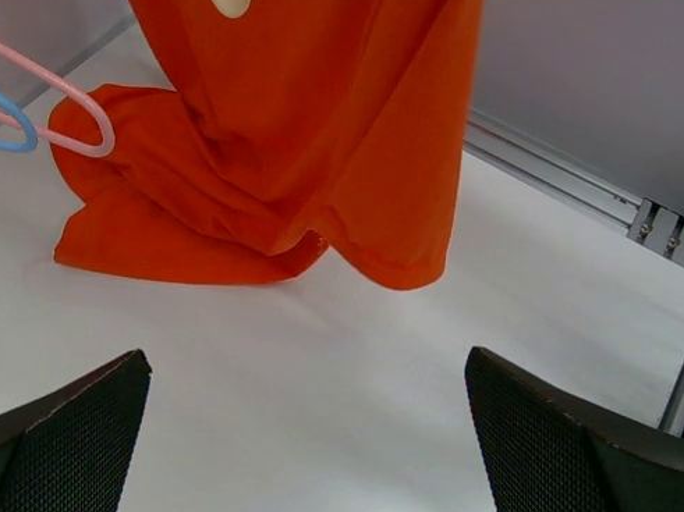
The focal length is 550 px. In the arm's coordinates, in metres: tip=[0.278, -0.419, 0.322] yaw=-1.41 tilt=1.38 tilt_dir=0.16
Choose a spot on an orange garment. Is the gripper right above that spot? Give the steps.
Orange garment: at (240, 157)
Where the gripper would land: (297, 509)
Gap right in the picture ≈ -0.057 m
Gap up in the picture ≈ 0.300 m
Picture right, in the arm's axes = (cos(yaw), sin(yaw)) = (cos(-1.41), sin(-1.41)) = (0.160, -0.987)
Picture up, in the arm's axes = (-sin(yaw), cos(yaw)) = (0.987, 0.160)
Move = gap right · picture right + gap up · picture up = -0.057 · (0.160, -0.987) + 0.300 · (0.987, 0.160) = (0.287, 0.104) m
New position = tip + move = (0.278, -0.419) + (0.287, 0.104) = (0.565, -0.315) m
Length of the move = √(0.287² + 0.104²) = 0.305 m
Lined up (within 0.02 m)? 0.305 ≥ 0.02, so no
